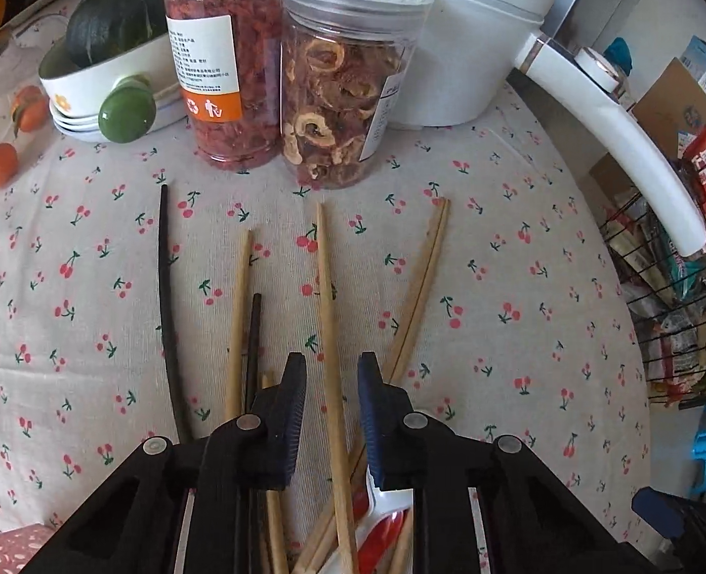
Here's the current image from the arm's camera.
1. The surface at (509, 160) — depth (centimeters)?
22.2
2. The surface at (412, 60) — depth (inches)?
5.2
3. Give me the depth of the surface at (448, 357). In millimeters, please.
157
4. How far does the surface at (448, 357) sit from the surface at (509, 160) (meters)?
0.177
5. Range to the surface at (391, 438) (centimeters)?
7.6
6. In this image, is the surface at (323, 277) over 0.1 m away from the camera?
yes
